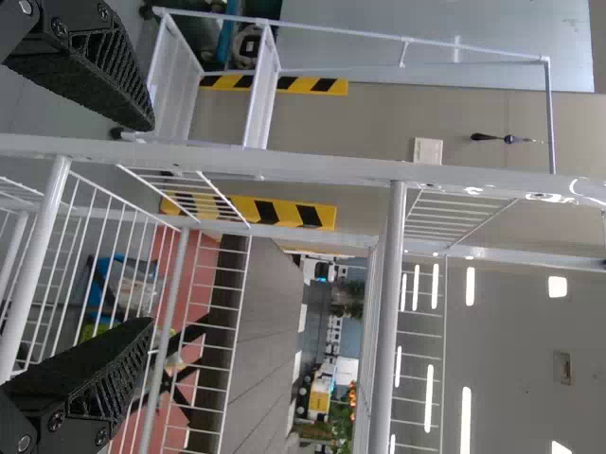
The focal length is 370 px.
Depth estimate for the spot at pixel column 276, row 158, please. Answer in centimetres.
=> 28.1 centimetres.
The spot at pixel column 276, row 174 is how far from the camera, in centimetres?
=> 28.5 centimetres.
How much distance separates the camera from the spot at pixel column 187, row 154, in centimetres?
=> 29.2 centimetres.
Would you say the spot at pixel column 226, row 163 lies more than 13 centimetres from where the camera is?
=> Yep.
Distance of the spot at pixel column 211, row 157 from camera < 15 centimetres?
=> Nope.
